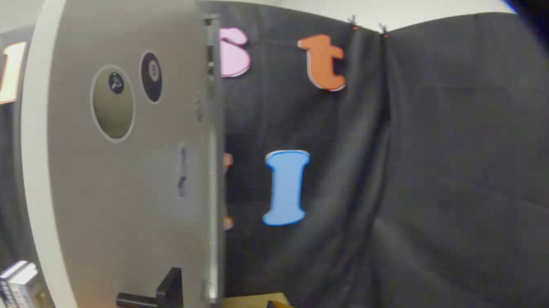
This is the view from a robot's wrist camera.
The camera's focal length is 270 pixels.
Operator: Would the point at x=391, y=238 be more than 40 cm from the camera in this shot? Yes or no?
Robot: yes
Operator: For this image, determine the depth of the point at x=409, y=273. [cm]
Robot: ~82.0 cm
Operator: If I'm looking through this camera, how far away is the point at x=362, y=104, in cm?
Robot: ~98.1 cm
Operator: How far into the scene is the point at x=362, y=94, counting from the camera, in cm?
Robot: ~97.8 cm
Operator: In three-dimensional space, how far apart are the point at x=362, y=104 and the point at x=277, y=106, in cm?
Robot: ~34.1 cm
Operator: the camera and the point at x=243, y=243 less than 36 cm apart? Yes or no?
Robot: no
